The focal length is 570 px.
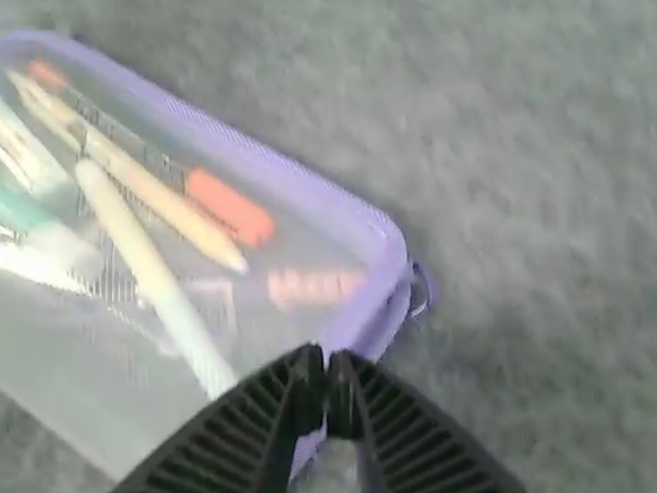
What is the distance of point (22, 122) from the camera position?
0.774 ft

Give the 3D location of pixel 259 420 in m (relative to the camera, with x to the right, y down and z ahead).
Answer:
(-0.013, 0.033, 0.108)

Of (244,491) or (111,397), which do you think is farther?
(111,397)

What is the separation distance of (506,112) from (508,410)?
13.4 centimetres

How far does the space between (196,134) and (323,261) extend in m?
0.07

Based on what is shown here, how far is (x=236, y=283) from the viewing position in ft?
0.68

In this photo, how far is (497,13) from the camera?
0.926 ft

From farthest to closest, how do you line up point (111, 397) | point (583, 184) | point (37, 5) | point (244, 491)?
1. point (37, 5)
2. point (583, 184)
3. point (111, 397)
4. point (244, 491)

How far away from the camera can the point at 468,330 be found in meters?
0.22

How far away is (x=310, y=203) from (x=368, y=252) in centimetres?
3.0

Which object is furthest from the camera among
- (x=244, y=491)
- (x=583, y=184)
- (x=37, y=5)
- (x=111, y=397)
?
(x=37, y=5)

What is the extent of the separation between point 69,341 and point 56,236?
0.04 metres

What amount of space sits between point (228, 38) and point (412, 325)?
0.16 m

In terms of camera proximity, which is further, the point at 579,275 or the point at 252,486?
the point at 579,275

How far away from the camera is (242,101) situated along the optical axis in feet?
0.87

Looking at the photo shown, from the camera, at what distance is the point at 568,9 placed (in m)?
0.28

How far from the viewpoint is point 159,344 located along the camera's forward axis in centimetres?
20.1

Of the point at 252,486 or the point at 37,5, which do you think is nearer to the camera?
the point at 252,486

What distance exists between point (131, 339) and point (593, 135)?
21.2cm

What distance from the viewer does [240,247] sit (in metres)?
0.21

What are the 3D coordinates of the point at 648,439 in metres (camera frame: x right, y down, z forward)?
(0.120, 0.072, 0.203)

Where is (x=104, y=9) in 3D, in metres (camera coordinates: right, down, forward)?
(-0.107, -0.113, 0.286)

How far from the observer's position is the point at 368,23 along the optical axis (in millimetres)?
281
